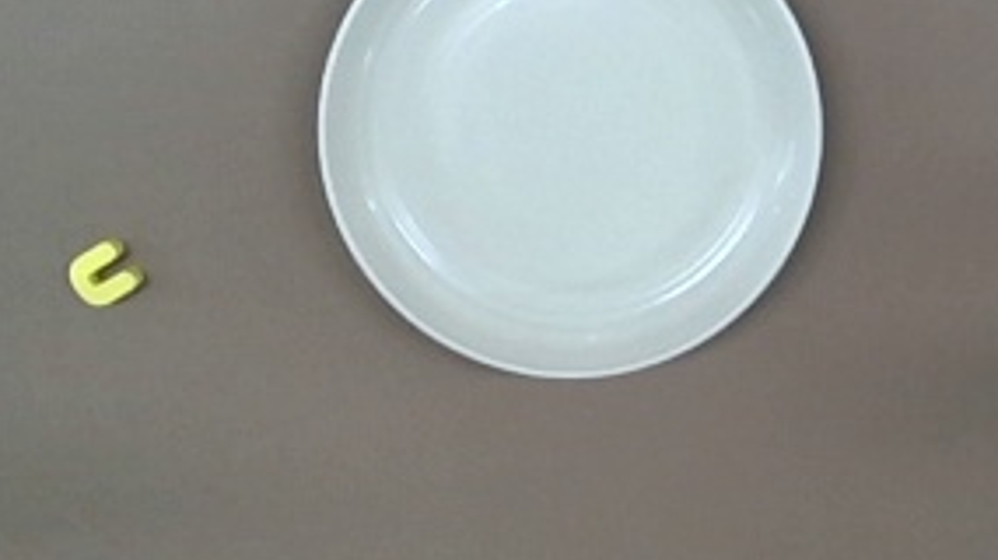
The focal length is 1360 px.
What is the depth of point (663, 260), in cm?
56.4
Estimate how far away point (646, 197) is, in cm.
56.0
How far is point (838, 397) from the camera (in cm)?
58.0
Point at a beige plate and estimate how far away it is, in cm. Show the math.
Position in the image: (572, 124)
Opposite edges: (316, 131), (824, 131)
Size in pixels = 824 - 316 = 508 px
Physical size: about 20.0 cm
Depth = focal length * physical size / size in pixels = 1360 * 20.0 / 508 = 53.5 cm
